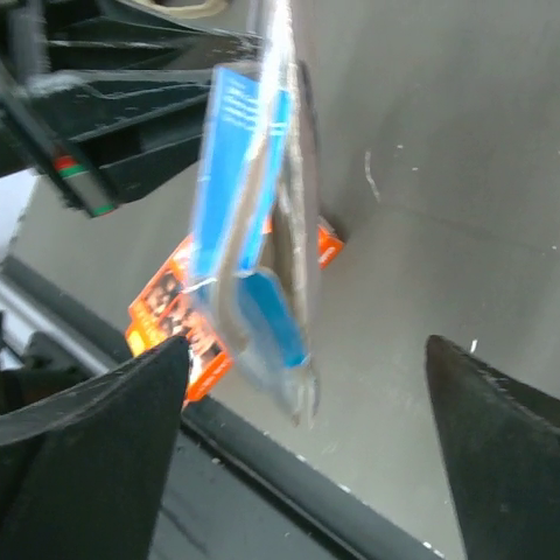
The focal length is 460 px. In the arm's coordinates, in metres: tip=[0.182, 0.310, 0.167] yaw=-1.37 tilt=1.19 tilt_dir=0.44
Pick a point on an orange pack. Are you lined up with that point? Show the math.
Orange pack: at (161, 312)
Going straight down, the gripper lands at: (437, 372)
Gap right in the image: about -0.214 m
Gap up in the image: about 0.052 m
Image right, in the arm's axes = (cos(yaw), sin(yaw)) = (cos(-1.37), sin(-1.37)) = (0.199, -0.980)
Image up, in the arm's axes = (-sin(yaw), cos(yaw)) = (0.980, 0.199)
Move = gap right * image right + gap up * image up = -0.214 * (0.199, -0.980) + 0.052 * (0.980, 0.199) = (0.008, 0.220) m
Target = tip + move = (0.182, 0.310) + (0.008, 0.220) = (0.190, 0.530) m
Distance to move = sqrt(0.008^2 + 0.220^2) = 0.220 m
Lined up (within 0.02 m)? 0.220 >= 0.02, so no
